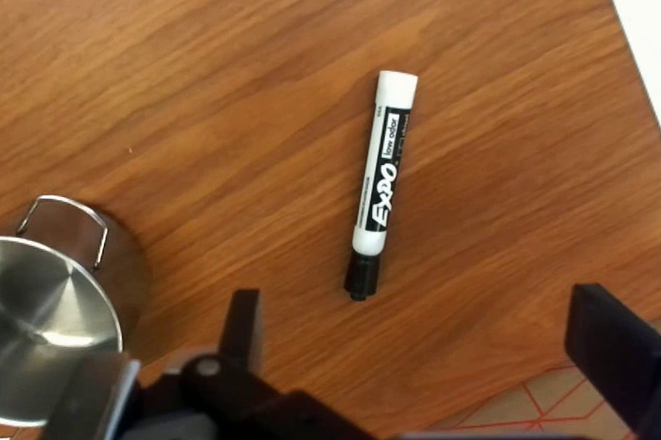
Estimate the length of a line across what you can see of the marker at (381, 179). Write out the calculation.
Actual size ≈ 12.3 cm
Edges: (361, 301), (399, 71)
Size in the image = √((399 − 361)² + (301 − 71)²) = 233 px
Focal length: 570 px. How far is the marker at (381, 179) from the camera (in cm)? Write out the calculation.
Distance = focal length × actual size / size in the image = 570 × 12.3 / 233 = 30.1 cm
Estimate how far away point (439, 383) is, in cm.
34.7
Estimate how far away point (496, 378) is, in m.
0.35
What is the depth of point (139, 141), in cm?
29.2
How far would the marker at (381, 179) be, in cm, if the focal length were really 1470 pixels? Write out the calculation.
Distance = focal length × actual size / size in the image = 1470 × 12.3 / 233 = 77.6 cm
